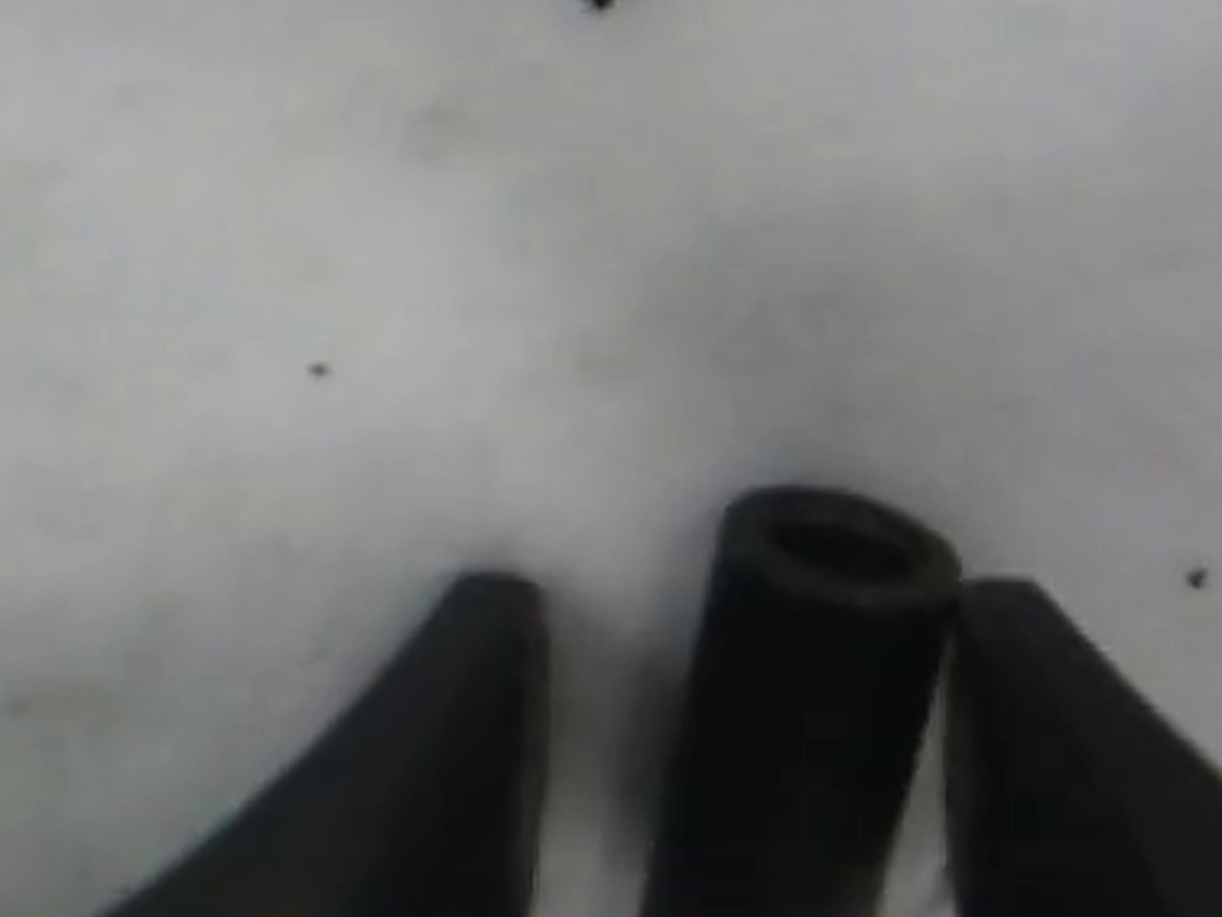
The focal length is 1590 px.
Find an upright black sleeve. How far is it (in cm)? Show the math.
Pixel: (807, 743)
Edges: (673, 725), (907, 784)
Size in the image = sqrt((907 - 673)^2 + (784 - 725)^2) = 241 px
True size ≈ 1.8 cm
Distance from the camera = focal length * true size / size in the image = 1590 * 1.8 / 241 = 11.9 cm
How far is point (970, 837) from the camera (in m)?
0.11
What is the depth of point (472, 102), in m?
0.11
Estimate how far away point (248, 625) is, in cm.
12.2
